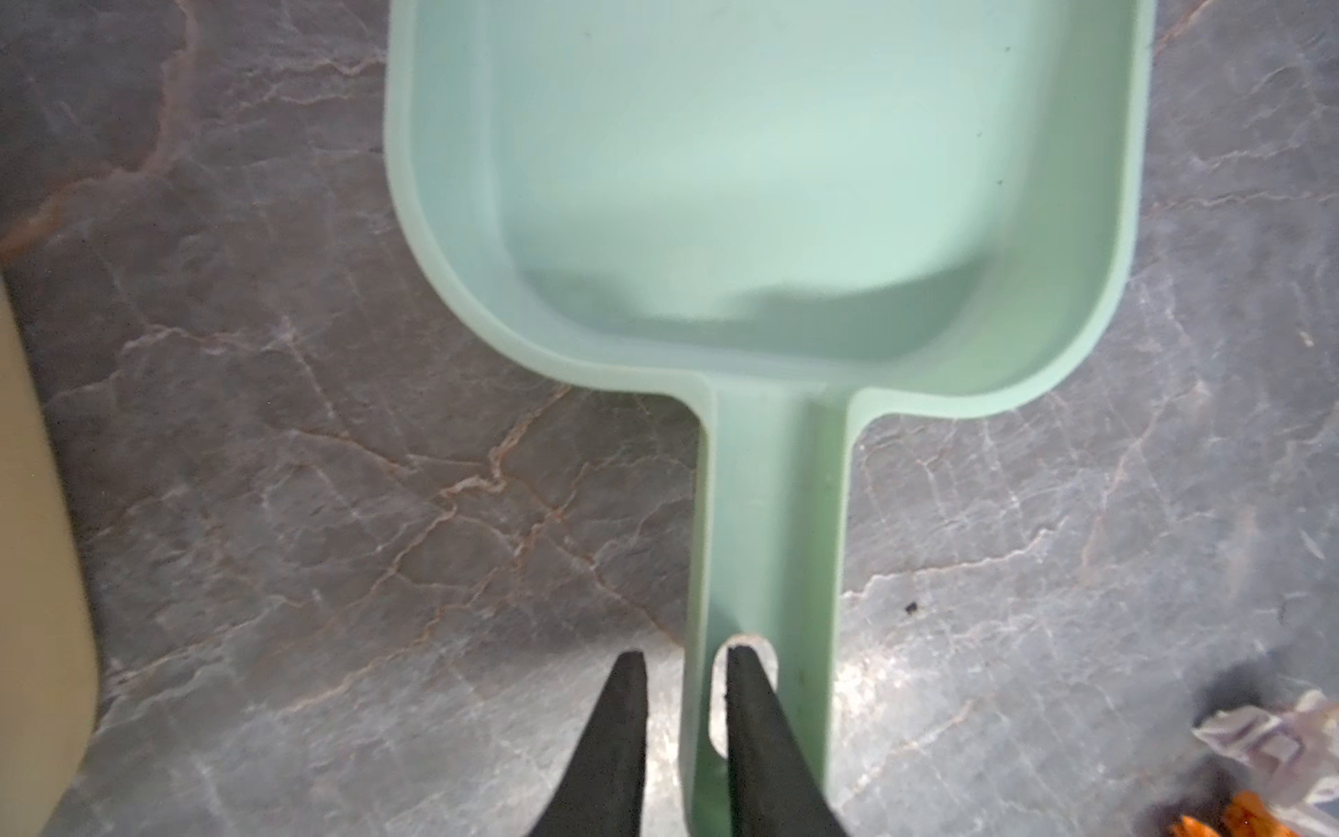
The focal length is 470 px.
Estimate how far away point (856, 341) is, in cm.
11.6
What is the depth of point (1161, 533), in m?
0.134
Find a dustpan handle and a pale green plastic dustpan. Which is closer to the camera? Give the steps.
Dustpan handle: at (774, 455), depth ≈ 8.8 cm
Pale green plastic dustpan: at (792, 213), depth ≈ 11.5 cm
Comparison: 8.8 < 11.5
Closer to the camera: dustpan handle
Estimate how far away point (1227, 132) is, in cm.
13.2
